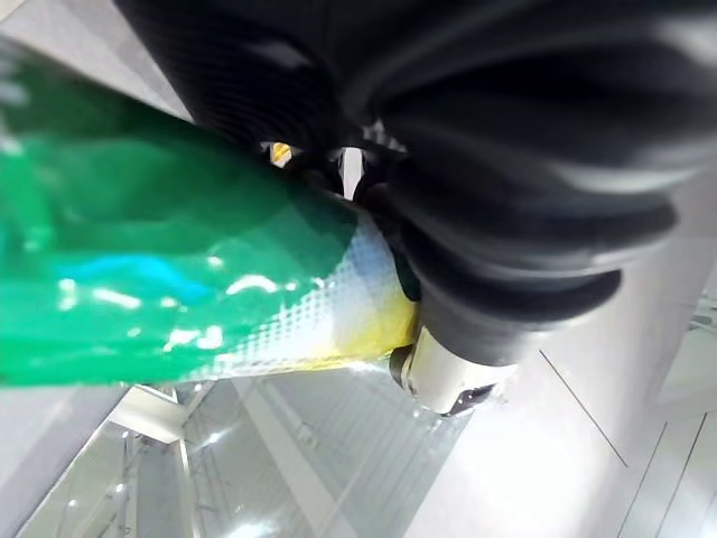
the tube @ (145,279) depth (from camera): 4.4 centimetres
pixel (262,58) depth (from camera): 6.1 centimetres
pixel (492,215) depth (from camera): 5.4 centimetres
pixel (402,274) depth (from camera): 7.8 centimetres
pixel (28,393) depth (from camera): 36.3 centimetres
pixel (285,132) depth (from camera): 8.0 centimetres
